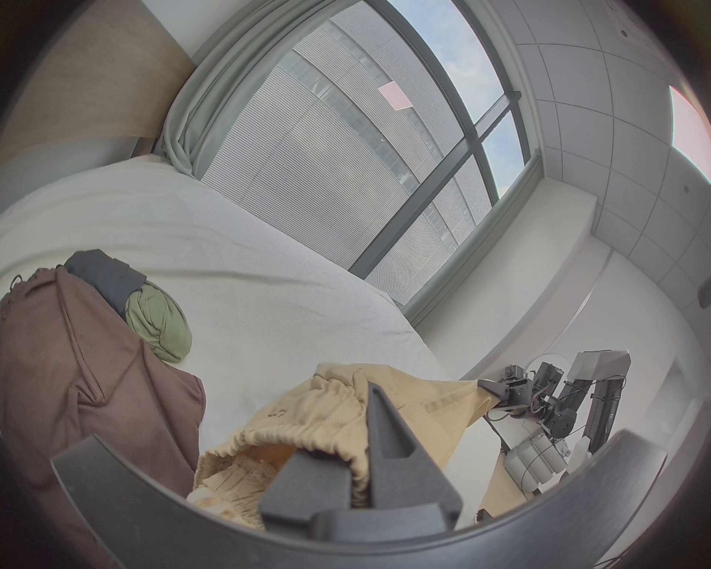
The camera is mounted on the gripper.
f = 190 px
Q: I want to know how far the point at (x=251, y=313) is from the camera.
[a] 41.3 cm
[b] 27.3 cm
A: a
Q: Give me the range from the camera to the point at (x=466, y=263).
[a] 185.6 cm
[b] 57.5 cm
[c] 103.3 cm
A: a
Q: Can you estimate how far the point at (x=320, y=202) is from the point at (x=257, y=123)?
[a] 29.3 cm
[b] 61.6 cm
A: b
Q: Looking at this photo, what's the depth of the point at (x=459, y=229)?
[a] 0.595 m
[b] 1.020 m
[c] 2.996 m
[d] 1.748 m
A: d
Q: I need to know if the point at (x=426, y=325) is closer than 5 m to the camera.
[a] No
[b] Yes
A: b
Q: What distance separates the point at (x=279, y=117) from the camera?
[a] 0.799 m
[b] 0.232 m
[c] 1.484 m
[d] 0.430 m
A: a
